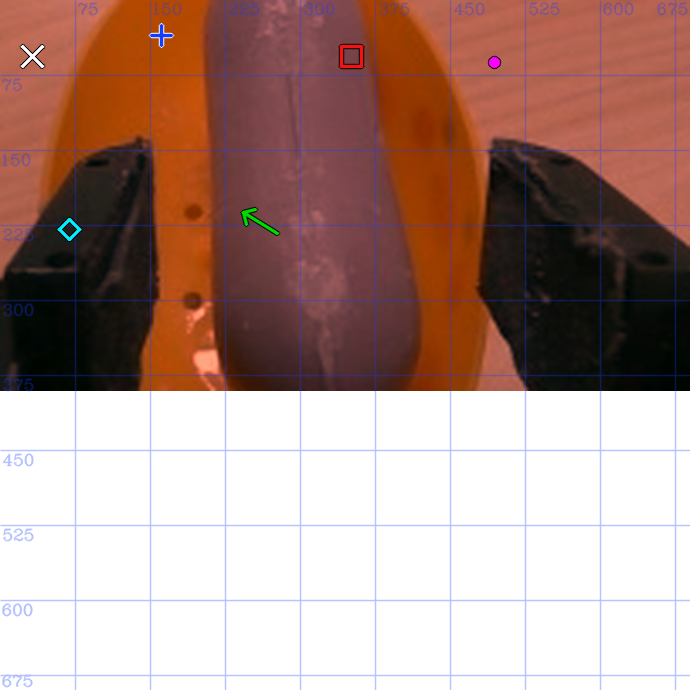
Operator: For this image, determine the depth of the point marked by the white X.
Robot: ~207 millimetres
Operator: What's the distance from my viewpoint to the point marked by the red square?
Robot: ~137 millimetres
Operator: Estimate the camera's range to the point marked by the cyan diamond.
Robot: ~76 millimetres
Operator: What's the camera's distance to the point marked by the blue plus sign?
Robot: ~175 millimetres
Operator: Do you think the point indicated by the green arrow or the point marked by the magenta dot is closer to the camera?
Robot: the point indicated by the green arrow
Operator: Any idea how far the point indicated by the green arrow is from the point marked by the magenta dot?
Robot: ~123 millimetres
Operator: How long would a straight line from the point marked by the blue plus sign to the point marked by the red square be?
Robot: ~61 millimetres
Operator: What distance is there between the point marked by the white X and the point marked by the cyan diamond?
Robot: ~152 millimetres
